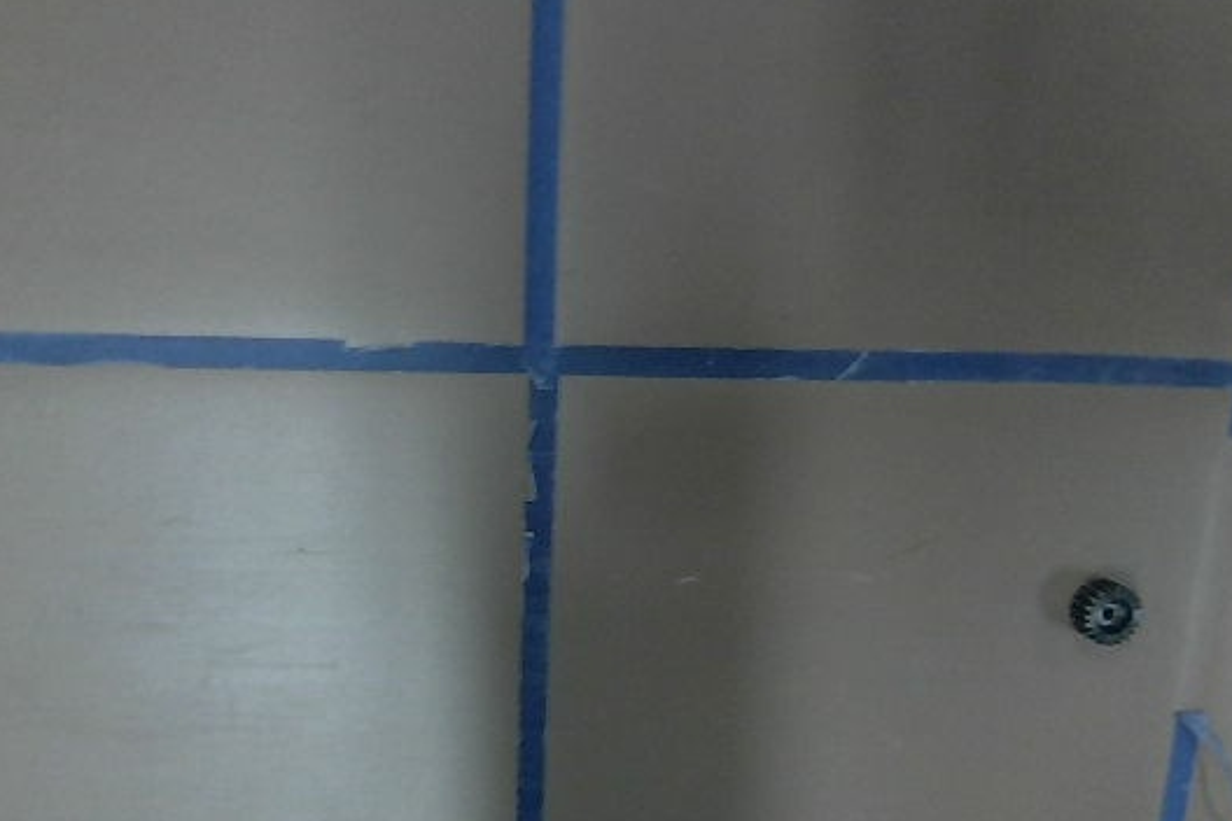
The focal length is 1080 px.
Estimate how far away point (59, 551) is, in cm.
35.6
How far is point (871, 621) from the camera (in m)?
0.381
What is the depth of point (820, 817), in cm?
39.7
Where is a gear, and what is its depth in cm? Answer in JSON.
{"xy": [1104, 605], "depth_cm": 38.0}
